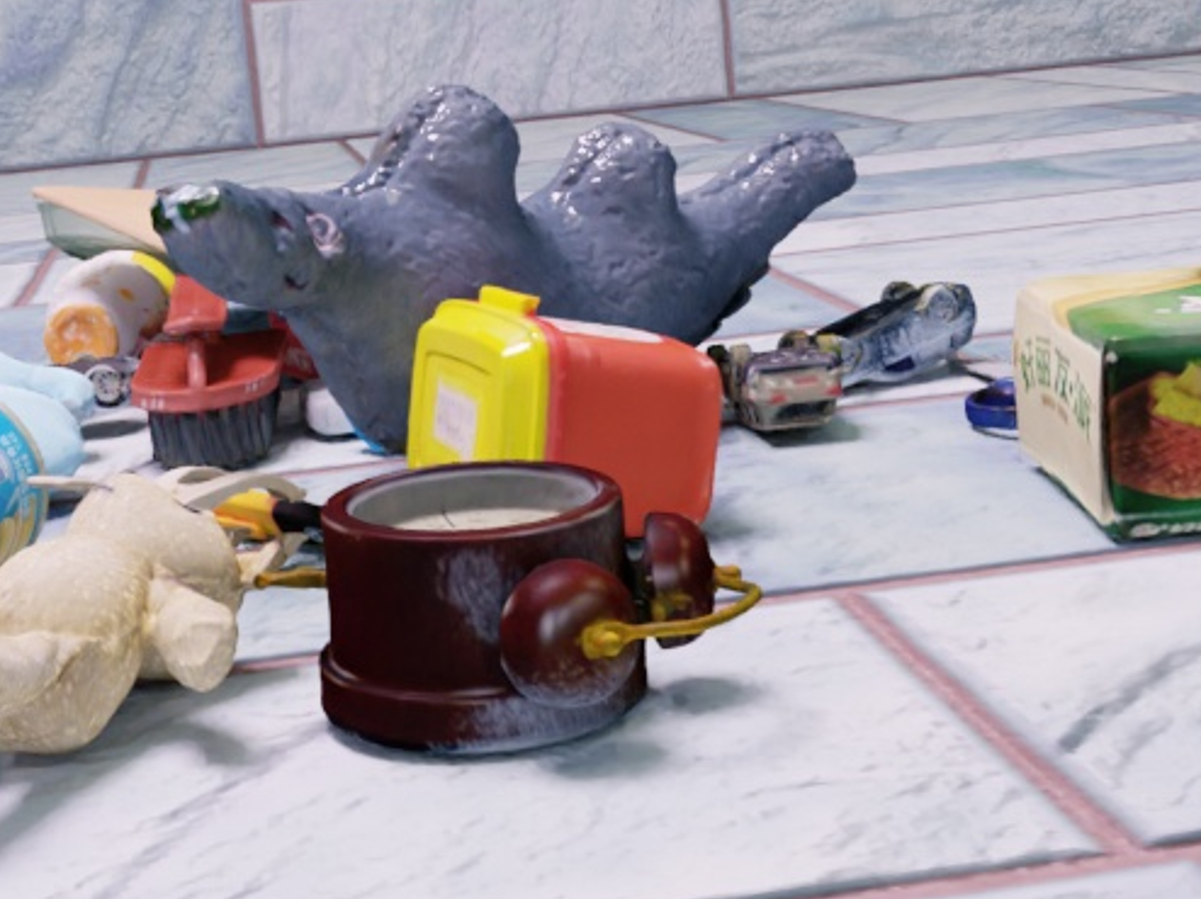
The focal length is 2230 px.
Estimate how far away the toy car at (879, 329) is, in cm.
92.8
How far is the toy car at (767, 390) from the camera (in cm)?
86.1
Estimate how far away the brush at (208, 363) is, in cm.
92.4
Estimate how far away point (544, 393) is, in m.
0.68
